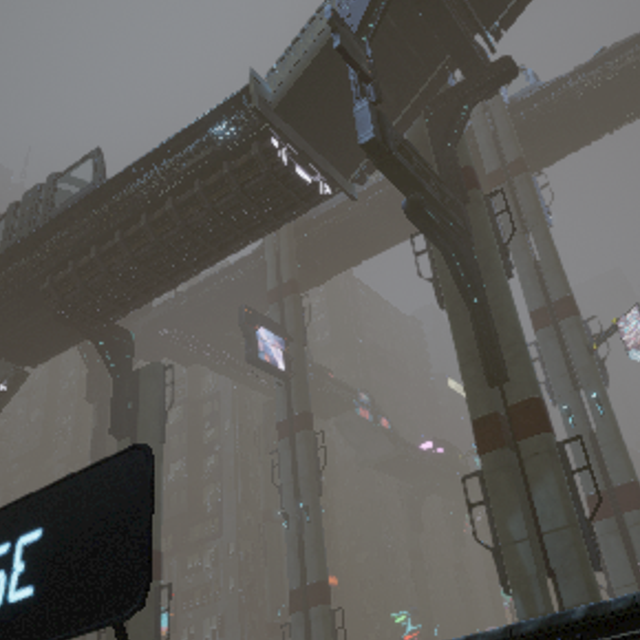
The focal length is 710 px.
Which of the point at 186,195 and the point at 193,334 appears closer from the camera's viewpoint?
the point at 186,195

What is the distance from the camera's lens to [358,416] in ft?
232

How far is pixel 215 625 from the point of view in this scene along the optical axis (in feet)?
204

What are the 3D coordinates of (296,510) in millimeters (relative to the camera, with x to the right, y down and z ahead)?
(-1002, 9745, 36381)

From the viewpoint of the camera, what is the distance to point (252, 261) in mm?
49379

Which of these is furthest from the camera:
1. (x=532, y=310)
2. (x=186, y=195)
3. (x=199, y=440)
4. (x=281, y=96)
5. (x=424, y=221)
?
(x=199, y=440)

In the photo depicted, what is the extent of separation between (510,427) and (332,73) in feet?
41.9

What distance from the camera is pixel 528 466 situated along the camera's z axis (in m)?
18.5

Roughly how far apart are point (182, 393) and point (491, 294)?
56720 millimetres

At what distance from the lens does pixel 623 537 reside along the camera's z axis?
2603 centimetres

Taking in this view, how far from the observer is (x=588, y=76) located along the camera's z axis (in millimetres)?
37887

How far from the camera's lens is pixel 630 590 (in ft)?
83.1

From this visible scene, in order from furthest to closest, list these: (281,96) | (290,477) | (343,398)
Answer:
1. (343,398)
2. (290,477)
3. (281,96)

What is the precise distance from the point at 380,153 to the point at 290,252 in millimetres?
26383

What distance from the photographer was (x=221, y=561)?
211 ft

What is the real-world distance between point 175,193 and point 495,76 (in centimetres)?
1186

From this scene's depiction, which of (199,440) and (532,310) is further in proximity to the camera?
(199,440)

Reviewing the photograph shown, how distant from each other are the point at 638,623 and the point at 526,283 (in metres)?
26.7

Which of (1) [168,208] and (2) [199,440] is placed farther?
(2) [199,440]

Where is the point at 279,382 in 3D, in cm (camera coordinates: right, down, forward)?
(-201, 340, 3869)

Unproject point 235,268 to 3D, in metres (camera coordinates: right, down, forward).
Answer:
(-5.65, -3.62, 50.15)

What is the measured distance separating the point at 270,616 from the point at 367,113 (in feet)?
155

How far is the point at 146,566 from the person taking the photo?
8096 millimetres
